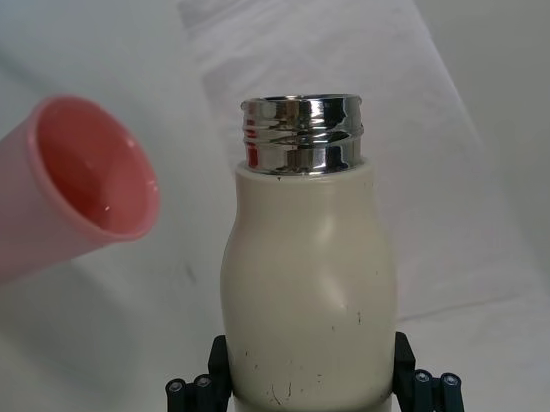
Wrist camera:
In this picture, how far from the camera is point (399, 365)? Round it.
Somewhere near 15 cm.
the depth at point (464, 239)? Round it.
Estimated at 47 cm.
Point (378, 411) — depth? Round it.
Close to 14 cm.
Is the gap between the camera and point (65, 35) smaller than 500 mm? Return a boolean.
True
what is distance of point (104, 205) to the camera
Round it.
Estimated at 20 cm.
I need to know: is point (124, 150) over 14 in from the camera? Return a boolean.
False
